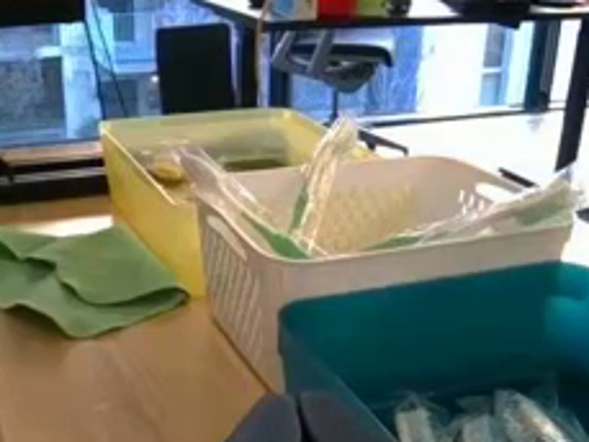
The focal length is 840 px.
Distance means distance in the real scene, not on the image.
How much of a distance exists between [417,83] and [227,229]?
4.008 meters

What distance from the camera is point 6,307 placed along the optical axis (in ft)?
1.731

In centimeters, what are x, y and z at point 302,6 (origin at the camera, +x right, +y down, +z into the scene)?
(1.5, -61.3, 245.2)

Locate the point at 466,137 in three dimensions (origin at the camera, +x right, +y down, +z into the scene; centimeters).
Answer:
(81.2, -39.2, 410.4)

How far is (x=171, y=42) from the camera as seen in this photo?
362.4 centimetres

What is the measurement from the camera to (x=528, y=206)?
447 mm

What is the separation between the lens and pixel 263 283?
1.387 ft

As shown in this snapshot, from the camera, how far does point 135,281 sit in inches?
22.06

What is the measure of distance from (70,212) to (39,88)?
3.073 m

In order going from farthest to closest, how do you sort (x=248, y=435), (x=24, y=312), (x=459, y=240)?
(x=24, y=312) → (x=459, y=240) → (x=248, y=435)

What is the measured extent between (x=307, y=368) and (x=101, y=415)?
12.3 cm

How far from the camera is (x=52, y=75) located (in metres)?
3.594

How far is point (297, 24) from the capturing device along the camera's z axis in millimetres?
2465

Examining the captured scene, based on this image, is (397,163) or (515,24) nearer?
(397,163)

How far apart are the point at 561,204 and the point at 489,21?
2443 mm

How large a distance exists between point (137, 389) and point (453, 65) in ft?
13.608

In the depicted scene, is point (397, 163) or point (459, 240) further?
point (397, 163)

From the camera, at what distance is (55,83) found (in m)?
3.610

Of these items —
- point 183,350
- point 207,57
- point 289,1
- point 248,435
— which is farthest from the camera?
point 207,57

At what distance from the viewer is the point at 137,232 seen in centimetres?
65.2

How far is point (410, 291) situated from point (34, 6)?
94.2 cm

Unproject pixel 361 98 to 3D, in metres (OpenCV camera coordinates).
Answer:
(0.322, -0.604, 4.262)
